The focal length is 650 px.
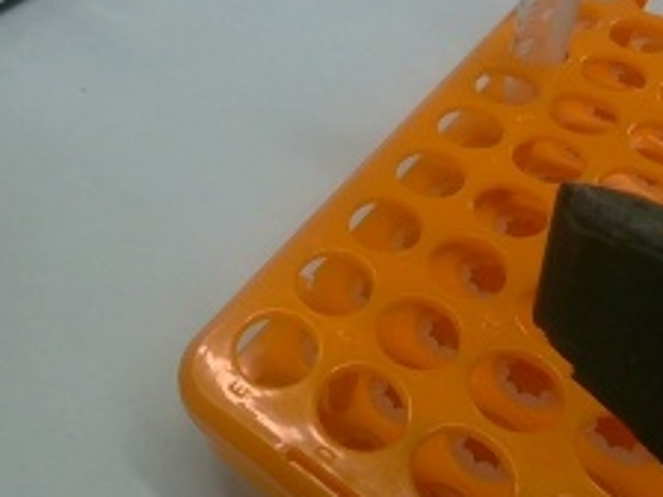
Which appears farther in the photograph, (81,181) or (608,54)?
(81,181)

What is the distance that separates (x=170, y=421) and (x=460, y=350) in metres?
0.087

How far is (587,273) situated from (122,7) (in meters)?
0.303

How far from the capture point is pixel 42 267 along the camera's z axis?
0.711ft

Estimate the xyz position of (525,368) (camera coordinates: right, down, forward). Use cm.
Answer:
(4.0, 2.5, 14.7)

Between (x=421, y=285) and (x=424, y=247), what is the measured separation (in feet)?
0.037

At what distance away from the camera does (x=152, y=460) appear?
0.580 ft

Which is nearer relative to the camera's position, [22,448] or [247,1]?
[22,448]

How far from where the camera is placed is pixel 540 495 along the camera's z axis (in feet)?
0.421

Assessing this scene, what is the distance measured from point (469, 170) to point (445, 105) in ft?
0.094

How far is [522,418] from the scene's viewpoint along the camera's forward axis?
0.140 m

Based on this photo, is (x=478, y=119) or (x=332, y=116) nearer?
(x=478, y=119)

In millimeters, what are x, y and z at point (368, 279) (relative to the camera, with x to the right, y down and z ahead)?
(8, 7, 158)

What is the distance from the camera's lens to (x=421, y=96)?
0.906 ft

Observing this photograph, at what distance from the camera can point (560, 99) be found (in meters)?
0.200

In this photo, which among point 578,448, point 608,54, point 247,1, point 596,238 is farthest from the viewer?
point 247,1

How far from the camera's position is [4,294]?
0.686 ft

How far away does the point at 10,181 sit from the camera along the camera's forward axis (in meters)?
0.243

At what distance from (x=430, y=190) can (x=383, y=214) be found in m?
0.017

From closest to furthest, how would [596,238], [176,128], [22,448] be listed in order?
1. [596,238]
2. [22,448]
3. [176,128]

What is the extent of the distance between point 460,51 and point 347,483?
8.66 inches

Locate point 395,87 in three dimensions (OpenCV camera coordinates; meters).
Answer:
(0.026, -0.069, 0.280)

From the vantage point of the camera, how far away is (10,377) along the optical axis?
0.190m
